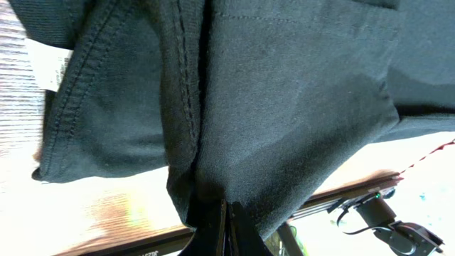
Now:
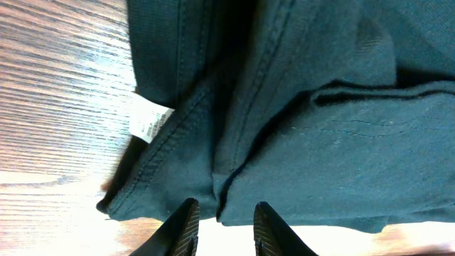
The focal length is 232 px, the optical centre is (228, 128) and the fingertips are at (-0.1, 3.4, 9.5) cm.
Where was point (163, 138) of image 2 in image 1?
[70, 81]
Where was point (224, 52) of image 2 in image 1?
out of view
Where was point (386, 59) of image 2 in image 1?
out of view
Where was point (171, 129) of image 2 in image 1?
[76, 70]
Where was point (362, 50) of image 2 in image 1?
out of view
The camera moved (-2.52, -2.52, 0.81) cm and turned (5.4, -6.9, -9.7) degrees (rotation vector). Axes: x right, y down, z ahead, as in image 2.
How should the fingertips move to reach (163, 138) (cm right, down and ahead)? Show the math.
Same point in image 1: (70, 81)
Lens distortion: small
Without the rotation = (70, 81) rotated by (-5.4, 6.9, 9.7) degrees = (118, 84)
Disparity in y = 84 - 138 = -54 px
Pixels from centre = 84 - 128 = -44 px
Depth = (focal length · move down - pixels from centre · move ahead) / disparity = (232 · (-2.52) - (-44) · 0.81) / (-54) = (-584.64 - (-35.64)) / (-54) = -549 / (-54) = 10.2 cm
Right of the camera = (x - centre x) · depth / focal length = (163 - 228) · 10.2 / 232 = -2.9 cm
Down from the camera = (y - centre y) · depth / focal length = (138 - 128) · 10.2 / 232 = 0.4 cm
From the fingertips = (right, down, depth) - fingertips = (-2.9, 0.4, 10.2) - (-0.1, 3.4, 9.5) = (-2.8, -3.0, 0.7) cm
Would the fingertips close on that exact spot? no
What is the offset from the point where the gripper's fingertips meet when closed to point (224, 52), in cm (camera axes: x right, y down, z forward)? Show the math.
Same point in image 1: out of view, so can't triangulate
Depth ≈ 9.1 cm
Right of the camera = (x - centre x) · depth / focal length = (224 - 228) · 9.1 / 232 = -0.2 cm
Down from the camera = (y - centre y) · depth / focal length = (52 - 128) · 9.1 / 232 = -3.0 cm
From the fingertips = (right, down, depth) - fingertips = (-0.2, -3.0, 9.1) - (-0.1, 3.4, 9.5) = (-0.1, -6.4, -0.4) cm
Would the fingertips close on that exact spot? no
